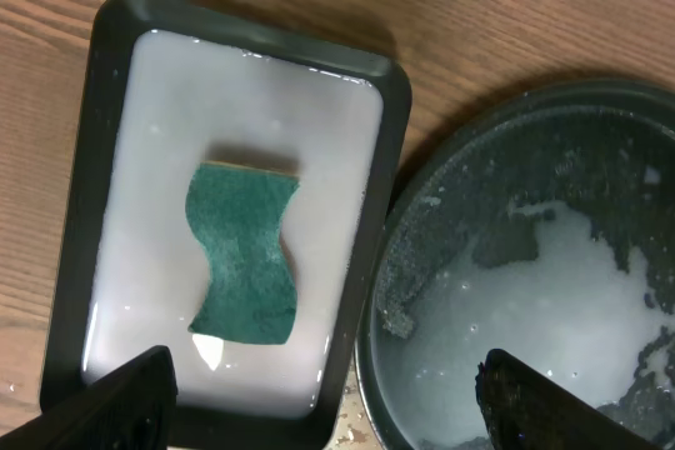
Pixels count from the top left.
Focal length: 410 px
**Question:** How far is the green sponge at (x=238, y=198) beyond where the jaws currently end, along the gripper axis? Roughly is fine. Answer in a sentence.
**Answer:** Counting only the direction the gripper points, the green sponge is ahead of the jaw tips by 7 inches.

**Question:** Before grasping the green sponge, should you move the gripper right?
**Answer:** nope

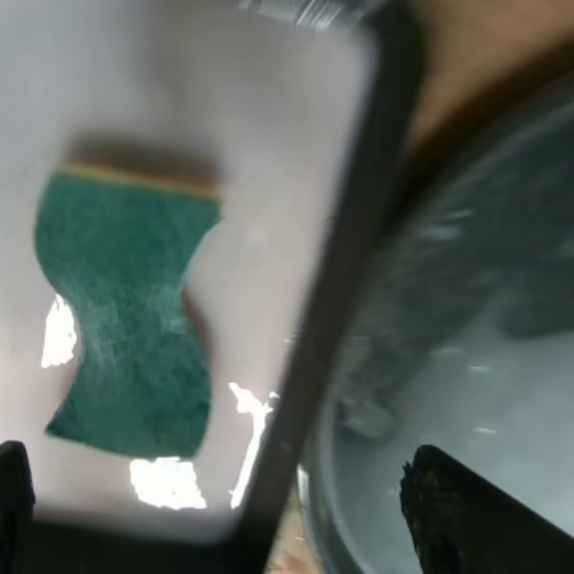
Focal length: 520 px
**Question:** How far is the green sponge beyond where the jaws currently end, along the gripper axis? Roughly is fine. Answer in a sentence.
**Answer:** Counting only the direction the gripper points, the green sponge is ahead of the jaw tips by 4 inches.

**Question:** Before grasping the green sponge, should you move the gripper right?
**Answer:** nope

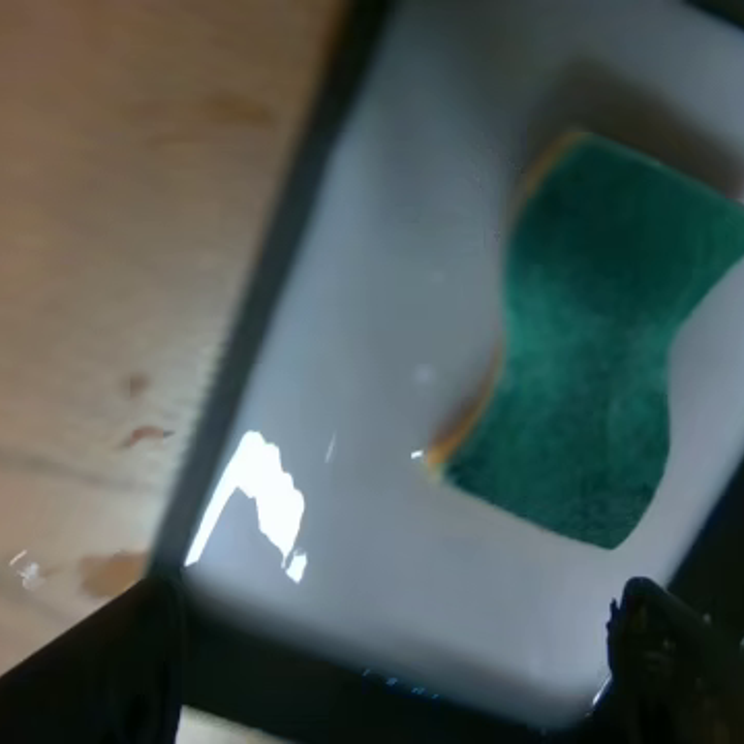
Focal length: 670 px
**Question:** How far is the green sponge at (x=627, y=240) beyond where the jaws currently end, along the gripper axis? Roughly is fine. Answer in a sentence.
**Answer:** Counting only the direction the gripper points, the green sponge is ahead of the jaw tips by 5 inches.

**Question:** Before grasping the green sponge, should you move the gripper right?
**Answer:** yep

